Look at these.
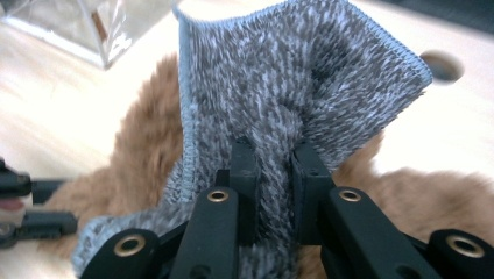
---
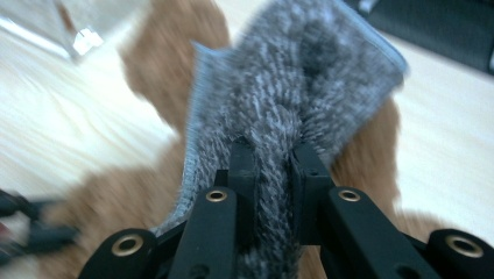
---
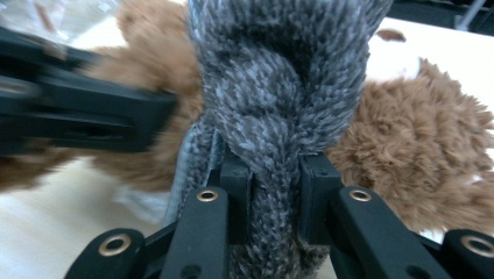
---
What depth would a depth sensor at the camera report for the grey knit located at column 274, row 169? 0.083 m.
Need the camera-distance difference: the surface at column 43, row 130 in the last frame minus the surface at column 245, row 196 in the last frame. 0.027 m.
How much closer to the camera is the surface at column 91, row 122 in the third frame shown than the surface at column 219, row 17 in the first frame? 0.252 m.
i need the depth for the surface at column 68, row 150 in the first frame 0.254 m.
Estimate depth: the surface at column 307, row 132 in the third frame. 0.086 m.
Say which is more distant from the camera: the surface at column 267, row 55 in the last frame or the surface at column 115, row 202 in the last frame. The surface at column 115, row 202 in the last frame.
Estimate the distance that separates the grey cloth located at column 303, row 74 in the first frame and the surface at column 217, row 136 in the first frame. 0.041 m.
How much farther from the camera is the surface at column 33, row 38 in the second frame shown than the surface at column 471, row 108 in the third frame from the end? 0.049 m.
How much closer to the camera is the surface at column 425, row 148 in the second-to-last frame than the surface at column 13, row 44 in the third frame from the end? 0.050 m.
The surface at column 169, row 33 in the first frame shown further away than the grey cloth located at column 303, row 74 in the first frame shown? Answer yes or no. Yes.
